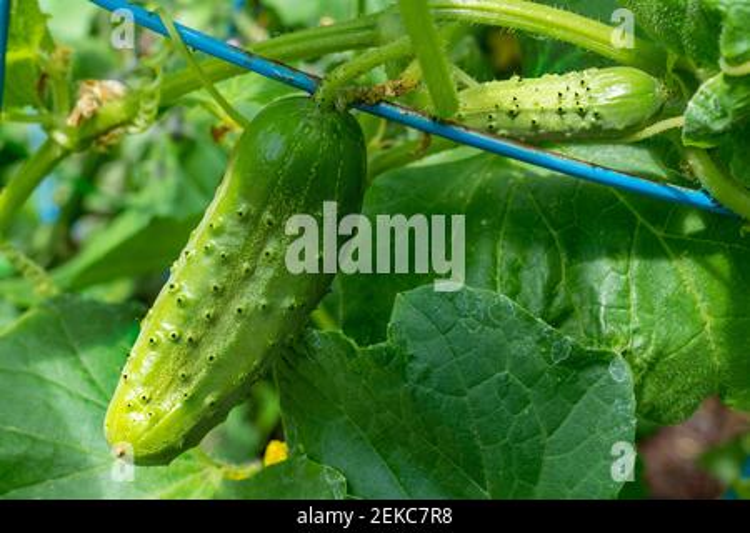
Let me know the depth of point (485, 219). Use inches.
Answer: I'd say 22.1 in.
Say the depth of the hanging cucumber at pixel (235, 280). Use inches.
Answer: It's roughly 19.9 in from the lens.
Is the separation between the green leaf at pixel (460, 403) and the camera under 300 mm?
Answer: No.
